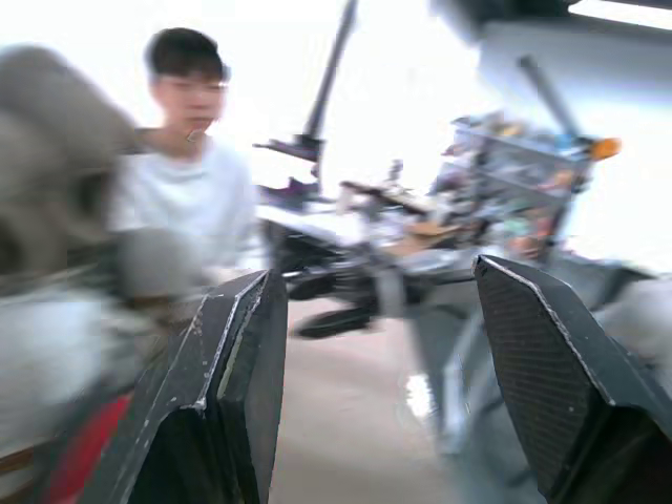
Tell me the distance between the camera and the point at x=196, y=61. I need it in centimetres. I'd estimate 84.3 centimetres.
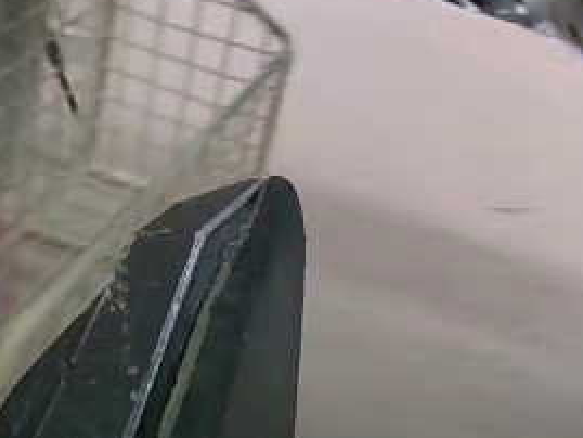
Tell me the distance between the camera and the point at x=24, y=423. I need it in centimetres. I'd estimate 6.5 centimetres.
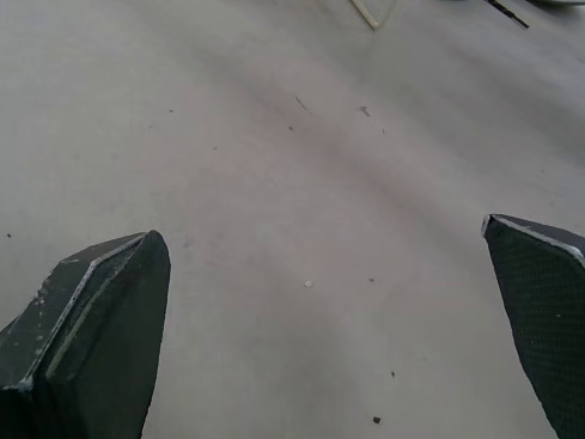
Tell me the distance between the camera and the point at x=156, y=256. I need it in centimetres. I'd estimate 9.2 centimetres.
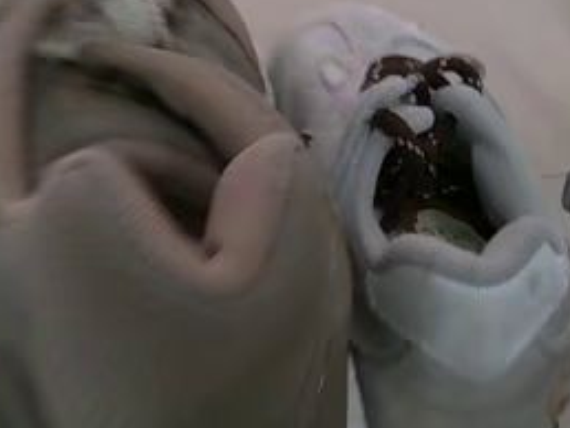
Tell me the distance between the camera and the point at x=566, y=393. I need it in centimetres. I'd estimate 20.7 centimetres.
